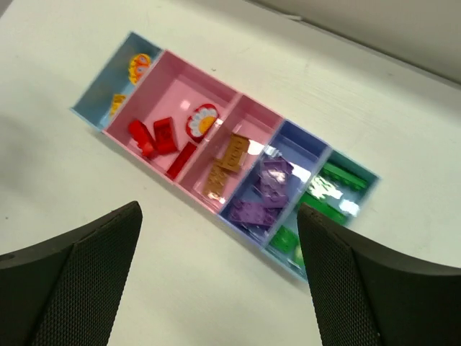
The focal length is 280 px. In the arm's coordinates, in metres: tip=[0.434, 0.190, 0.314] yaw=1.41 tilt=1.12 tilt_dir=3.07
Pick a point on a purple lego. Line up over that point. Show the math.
Purple lego: pixel (250, 213)
Going straight down, the gripper lands at: (257, 230)
Error right in the picture ≈ -0.009 m
Error up in the picture ≈ 0.023 m
Picture right, in the arm's axes = (cos(yaw), sin(yaw)) = (cos(1.41), sin(1.41)) = (0.160, 0.987)
Picture up, in the arm's axes = (-sin(yaw), cos(yaw)) = (-0.987, 0.160)
Move = error right · picture right + error up · picture up = -0.009 · (0.160, 0.987) + 0.023 · (-0.987, 0.160) = (-0.024, -0.005) m
Goal = tip + move = (0.434, 0.190) + (-0.024, -0.005) = (0.410, 0.185) m
Distance to move = √((-0.024)² + (-0.005)²) = 0.025 m
Lined up to begin with (within 0.02 m)? 0.025 ≥ 0.02, so no
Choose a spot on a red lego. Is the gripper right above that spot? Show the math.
Red lego: pixel (163, 127)
Going straight down, the gripper lands at: (257, 230)
Error right in the picture ≈ -0.156 m
Error up in the picture ≈ 0.169 m
Picture right, in the arm's axes = (cos(yaw), sin(yaw)) = (cos(1.41), sin(1.41)) = (0.160, 0.987)
Picture up, in the arm's axes = (-sin(yaw), cos(yaw)) = (-0.987, 0.160)
Move = error right · picture right + error up · picture up = -0.156 · (0.160, 0.987) + 0.169 · (-0.987, 0.160) = (-0.192, -0.127) m
Goal = tip + move = (0.434, 0.190) + (-0.192, -0.127) = (0.242, 0.063) m
Distance to move = √((-0.192)² + (-0.127)²) = 0.230 m
Lined up (within 0.02 m)? 0.230 ≥ 0.02, so no
